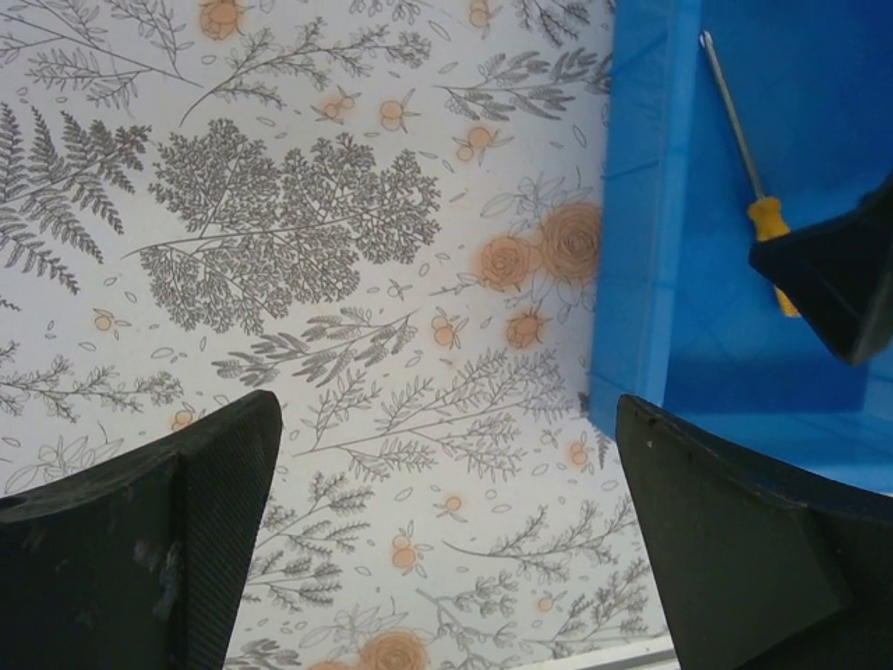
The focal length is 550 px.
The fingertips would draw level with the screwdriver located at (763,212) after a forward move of 16.5 centimeters.
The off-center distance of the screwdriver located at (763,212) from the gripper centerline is 17.5 centimeters to the right.
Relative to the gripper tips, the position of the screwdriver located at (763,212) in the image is higher.
